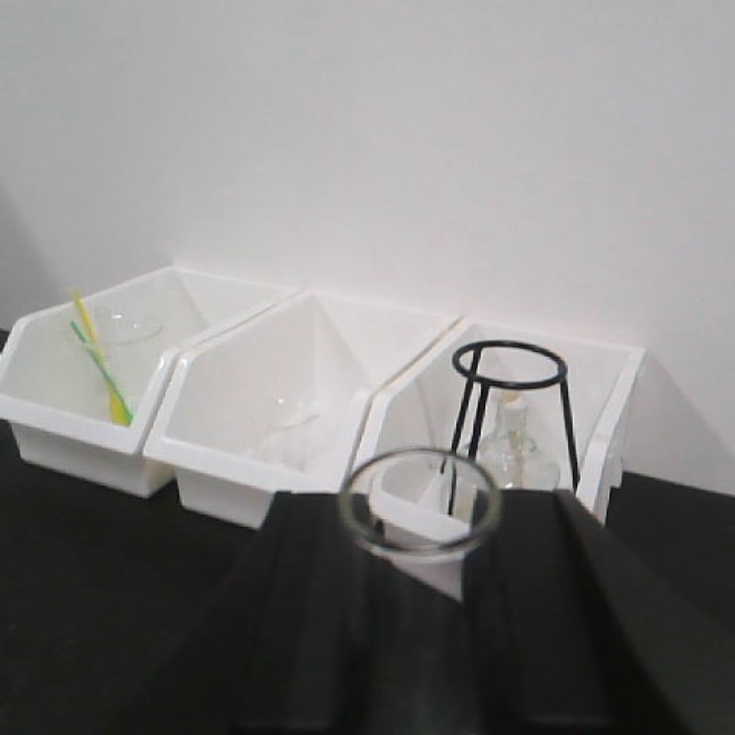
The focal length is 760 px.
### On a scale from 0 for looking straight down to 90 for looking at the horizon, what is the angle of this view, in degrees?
66

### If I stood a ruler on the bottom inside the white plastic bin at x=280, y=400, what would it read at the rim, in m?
0.102

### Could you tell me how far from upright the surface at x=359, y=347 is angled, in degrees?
4

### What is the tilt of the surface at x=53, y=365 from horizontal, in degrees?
74

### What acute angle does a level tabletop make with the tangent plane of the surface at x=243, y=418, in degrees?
85

